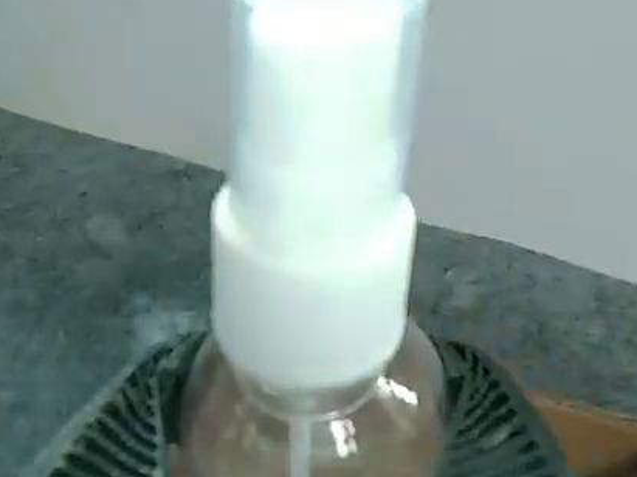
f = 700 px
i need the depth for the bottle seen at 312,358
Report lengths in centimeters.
~9.1 cm
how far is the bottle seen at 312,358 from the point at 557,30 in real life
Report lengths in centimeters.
~19.4 cm
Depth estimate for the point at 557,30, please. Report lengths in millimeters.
~242 mm
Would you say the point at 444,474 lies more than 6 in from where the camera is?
Nope
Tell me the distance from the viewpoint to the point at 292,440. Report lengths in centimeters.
~9.8 cm
